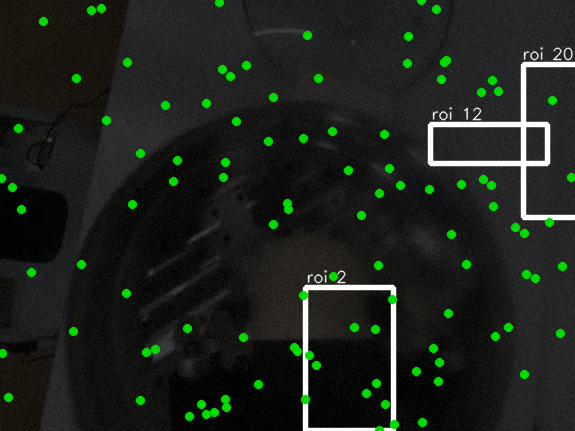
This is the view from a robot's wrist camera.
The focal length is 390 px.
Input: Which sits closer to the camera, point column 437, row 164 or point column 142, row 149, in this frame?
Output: point column 437, row 164
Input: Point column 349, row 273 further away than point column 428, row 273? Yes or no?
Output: no
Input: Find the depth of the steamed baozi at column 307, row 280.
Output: 23.3 cm
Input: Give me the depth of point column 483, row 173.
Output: 51.1 cm
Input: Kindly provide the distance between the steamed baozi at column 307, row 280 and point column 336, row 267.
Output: 2.0 cm
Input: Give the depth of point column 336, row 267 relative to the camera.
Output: 23.6 cm
